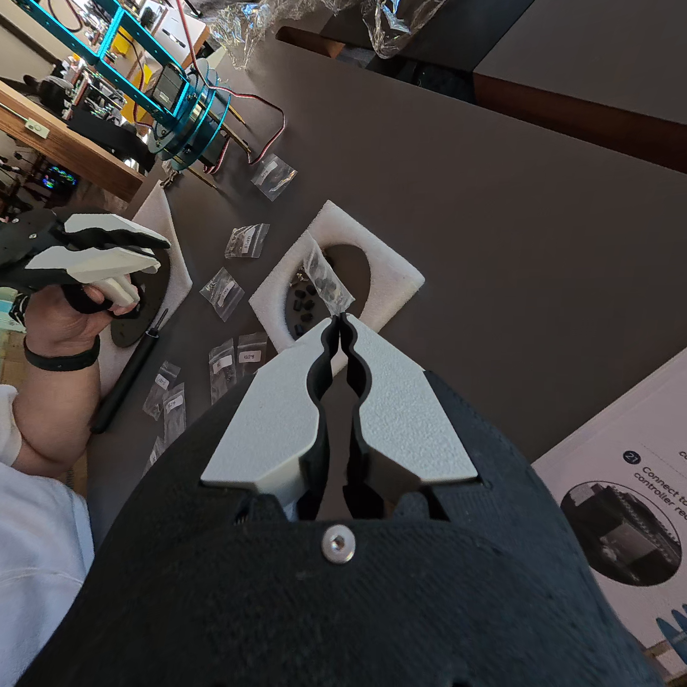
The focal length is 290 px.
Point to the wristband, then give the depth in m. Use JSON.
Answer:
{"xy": [61, 358], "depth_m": 0.311}

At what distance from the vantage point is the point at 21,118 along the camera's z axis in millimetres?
2318

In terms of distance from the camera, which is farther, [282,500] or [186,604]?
[282,500]

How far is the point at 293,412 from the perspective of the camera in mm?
81

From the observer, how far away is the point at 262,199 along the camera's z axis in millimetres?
326

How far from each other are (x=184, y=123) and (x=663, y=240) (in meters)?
0.410

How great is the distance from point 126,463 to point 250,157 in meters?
0.401

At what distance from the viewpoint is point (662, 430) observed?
4.56 inches

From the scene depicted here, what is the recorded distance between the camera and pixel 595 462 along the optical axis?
0.408ft

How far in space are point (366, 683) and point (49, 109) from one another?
6.349 m

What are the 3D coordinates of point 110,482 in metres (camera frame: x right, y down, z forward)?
(-0.279, 0.165, 0.344)

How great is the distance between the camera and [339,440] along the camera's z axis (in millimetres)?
196

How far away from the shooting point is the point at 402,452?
70mm

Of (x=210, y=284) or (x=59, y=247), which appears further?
(x=210, y=284)

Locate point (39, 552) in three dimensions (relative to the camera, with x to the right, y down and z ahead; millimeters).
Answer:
(-307, 211, 291)

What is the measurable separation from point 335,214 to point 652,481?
23.7cm

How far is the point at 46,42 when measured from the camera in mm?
4289
